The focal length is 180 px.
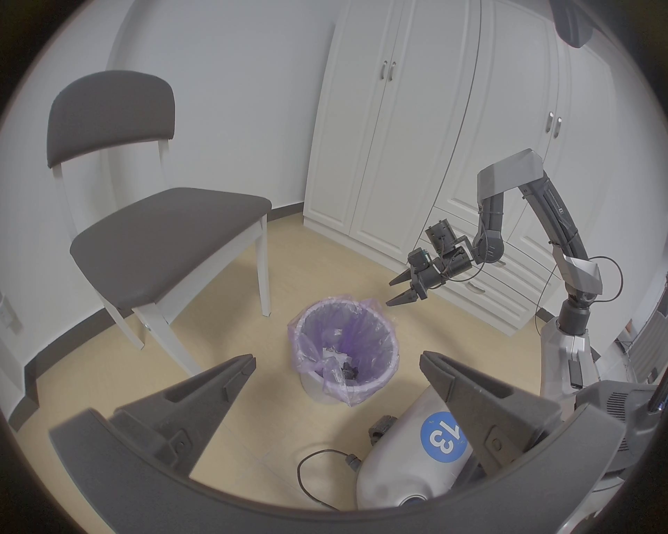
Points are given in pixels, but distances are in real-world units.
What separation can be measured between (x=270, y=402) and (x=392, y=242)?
3.038 feet

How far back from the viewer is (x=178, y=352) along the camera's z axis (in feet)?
0.703

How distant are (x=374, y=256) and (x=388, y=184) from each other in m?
0.431

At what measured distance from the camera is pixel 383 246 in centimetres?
102.9

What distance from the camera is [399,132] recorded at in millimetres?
710

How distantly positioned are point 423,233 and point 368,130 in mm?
614

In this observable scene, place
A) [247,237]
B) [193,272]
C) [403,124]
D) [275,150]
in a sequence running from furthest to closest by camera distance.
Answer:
[275,150], [403,124], [247,237], [193,272]

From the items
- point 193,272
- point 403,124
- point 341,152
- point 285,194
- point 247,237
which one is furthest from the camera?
point 285,194

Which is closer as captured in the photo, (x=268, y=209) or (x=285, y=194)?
(x=268, y=209)

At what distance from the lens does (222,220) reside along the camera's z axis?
28.4 centimetres

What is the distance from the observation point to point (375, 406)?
45.6 cm

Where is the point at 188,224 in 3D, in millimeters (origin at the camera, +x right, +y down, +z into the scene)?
(-250, -76, 253)

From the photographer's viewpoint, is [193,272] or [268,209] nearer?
[193,272]

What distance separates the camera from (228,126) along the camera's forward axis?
0.698m

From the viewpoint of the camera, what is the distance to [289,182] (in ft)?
4.184

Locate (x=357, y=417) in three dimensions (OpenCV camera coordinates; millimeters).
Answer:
(67, 427, 424)

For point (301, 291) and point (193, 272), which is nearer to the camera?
point (193, 272)

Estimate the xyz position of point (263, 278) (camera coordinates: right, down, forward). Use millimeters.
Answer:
(-221, 31, 543)

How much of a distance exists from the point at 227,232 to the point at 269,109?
1055 millimetres

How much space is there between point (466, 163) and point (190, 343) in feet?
4.240

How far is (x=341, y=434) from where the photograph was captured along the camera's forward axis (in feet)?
1.242

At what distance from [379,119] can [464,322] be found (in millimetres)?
1141

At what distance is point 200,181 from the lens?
74.5 cm
